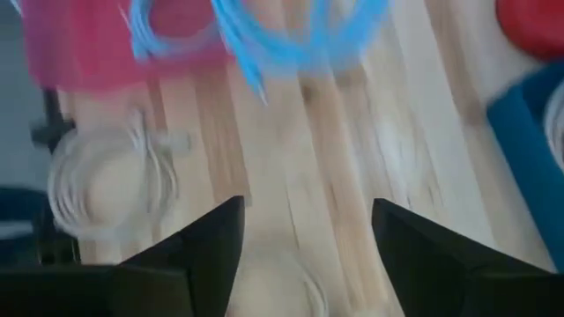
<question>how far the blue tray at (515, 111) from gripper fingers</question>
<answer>29.1 cm</answer>
